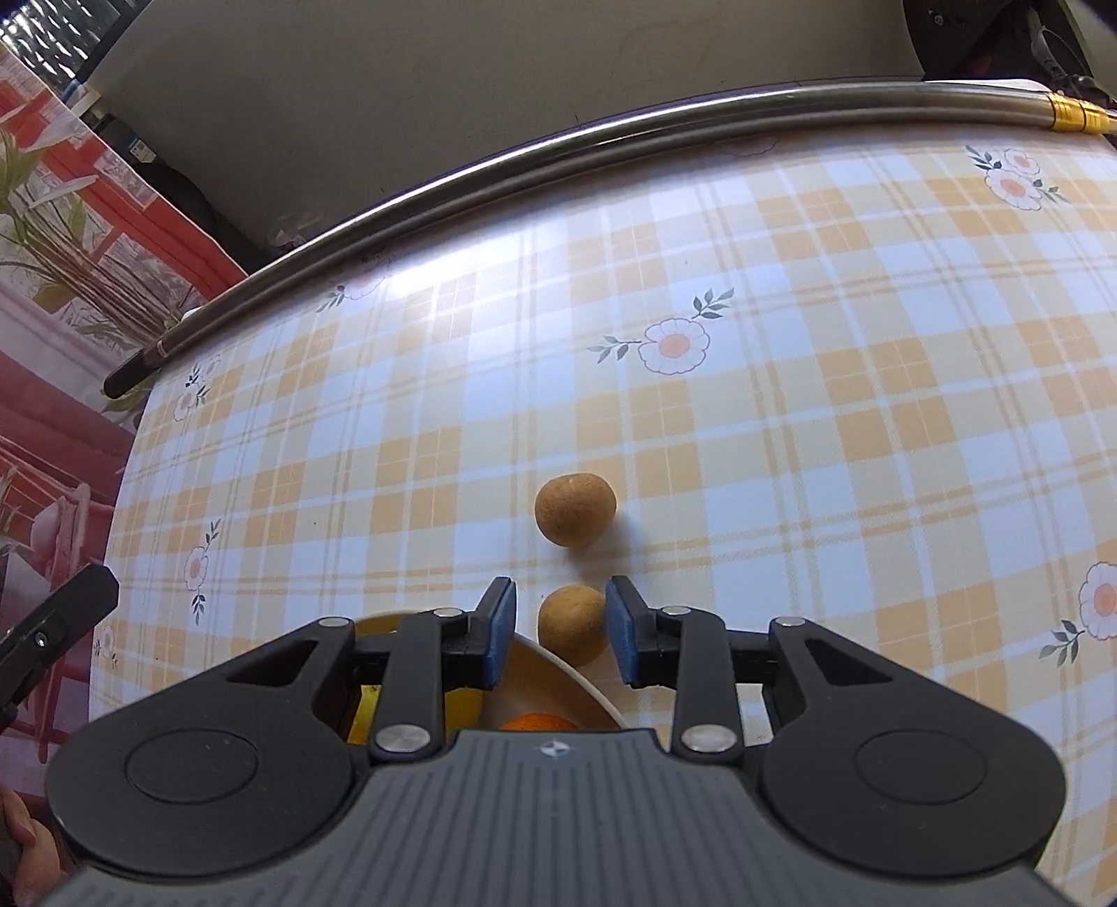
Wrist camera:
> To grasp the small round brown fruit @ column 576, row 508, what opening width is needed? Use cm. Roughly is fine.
I'd estimate 3 cm.
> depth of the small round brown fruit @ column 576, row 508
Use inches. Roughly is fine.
It's about 7 in away.
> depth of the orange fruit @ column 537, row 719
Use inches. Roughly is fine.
The camera is 6 in from the orange fruit @ column 537, row 719.
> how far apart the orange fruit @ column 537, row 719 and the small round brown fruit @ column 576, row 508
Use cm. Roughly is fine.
About 7 cm.
